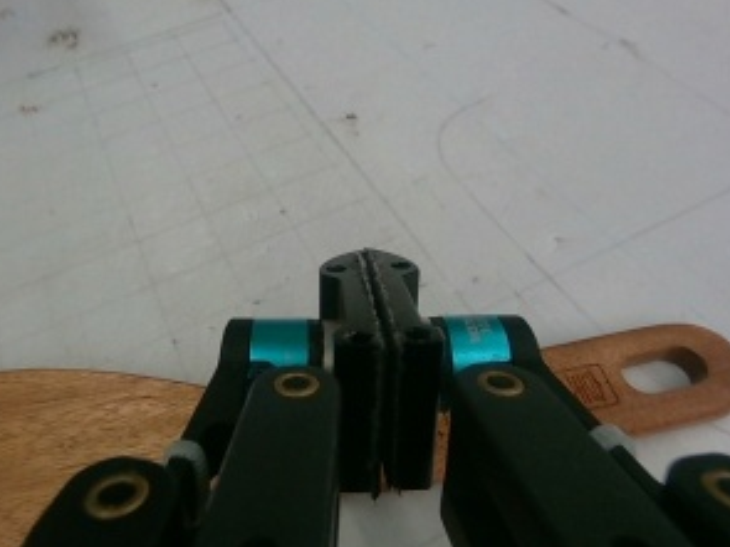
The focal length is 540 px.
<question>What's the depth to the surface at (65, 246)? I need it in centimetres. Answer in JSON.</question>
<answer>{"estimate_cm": 16.6}</answer>
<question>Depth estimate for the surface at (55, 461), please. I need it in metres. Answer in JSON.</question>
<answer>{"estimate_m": 0.116}</answer>
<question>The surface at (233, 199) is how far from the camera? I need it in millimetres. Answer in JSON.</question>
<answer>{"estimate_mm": 178}</answer>
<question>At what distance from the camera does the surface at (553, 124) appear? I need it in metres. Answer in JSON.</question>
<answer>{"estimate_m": 0.197}</answer>
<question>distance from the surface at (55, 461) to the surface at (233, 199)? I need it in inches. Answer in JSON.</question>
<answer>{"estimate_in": 3.8}</answer>
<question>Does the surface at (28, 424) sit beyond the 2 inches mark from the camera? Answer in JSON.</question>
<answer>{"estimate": true}</answer>
